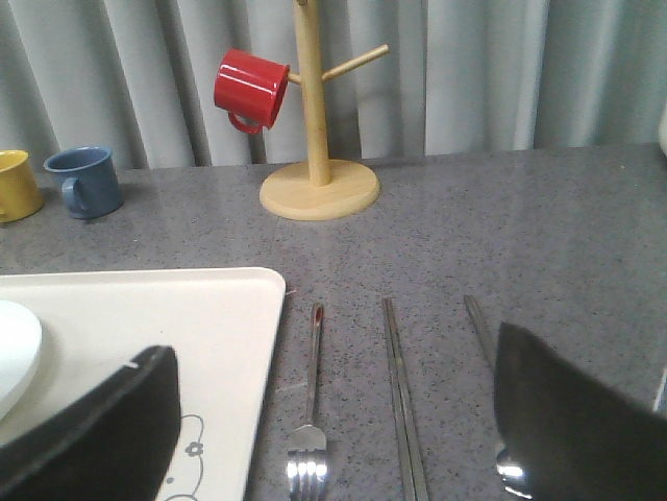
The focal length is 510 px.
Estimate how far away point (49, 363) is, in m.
0.411
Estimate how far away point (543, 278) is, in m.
0.462
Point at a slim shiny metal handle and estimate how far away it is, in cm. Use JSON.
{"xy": [318, 310], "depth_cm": 44.5}
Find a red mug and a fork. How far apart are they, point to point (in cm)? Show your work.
Red mug: pixel (251, 82), depth: about 55.0 cm
Fork: pixel (306, 443), depth: about 33.5 cm
Gap in the image plane: about 30.6 cm
Depth gap = 55.0 - 33.5 = 21.5 cm
Total distance = sqrt(gap in the image plane^2 + depth gap^2) = sqrt(30.6^2 + 21.5^2) = 37.4 cm
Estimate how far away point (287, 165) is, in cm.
72.3
